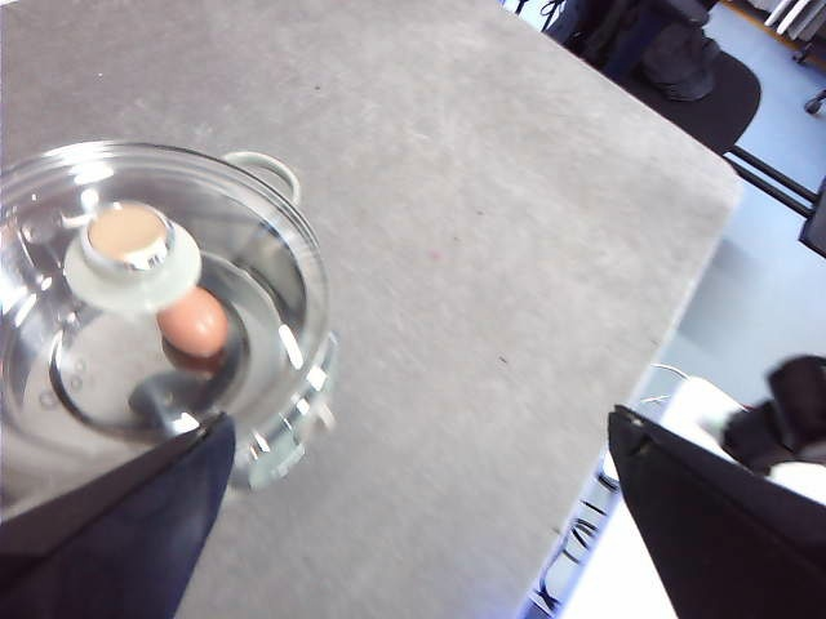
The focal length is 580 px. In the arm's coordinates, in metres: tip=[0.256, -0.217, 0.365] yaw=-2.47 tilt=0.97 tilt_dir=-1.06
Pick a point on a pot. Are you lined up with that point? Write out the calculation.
Pot: at (279, 439)
Spot straight below the gripper: below the picture
Offset right in the picture ≈ -0.037 m
Offset up in the picture ≈ 0.088 m
Picture right, in the arm's axes = (cos(yaw), sin(yaw)) = (cos(-2.47), sin(-2.47)) = (-0.783, -0.622)
Picture up, in the arm's axes = (-sin(yaw), cos(yaw)) = (0.622, -0.783)
Move = offset right · picture right + offset up · picture up = -0.037 · (-0.783, -0.622) + 0.088 · (0.622, -0.783) = (0.084, -0.046) m
Goal = tip + move = (0.256, -0.217) + (0.084, -0.046) = (0.340, -0.263) m
Length of the move = √(0.084² + (-0.046)²) = 0.096 m
Lined up (within 0.02 m)? 0.096 ≥ 0.02, so no
